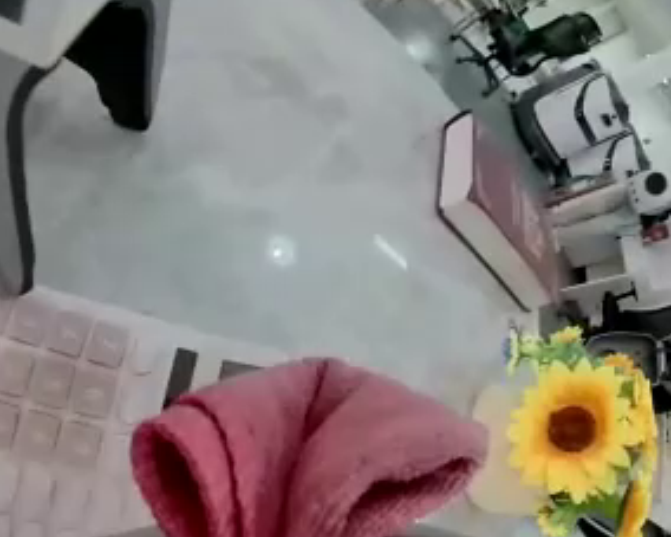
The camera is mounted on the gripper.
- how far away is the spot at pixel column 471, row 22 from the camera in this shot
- 363.4 cm.
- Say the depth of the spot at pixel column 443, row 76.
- 279.8 cm.
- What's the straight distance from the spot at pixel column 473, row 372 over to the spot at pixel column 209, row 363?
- 28.7 cm.
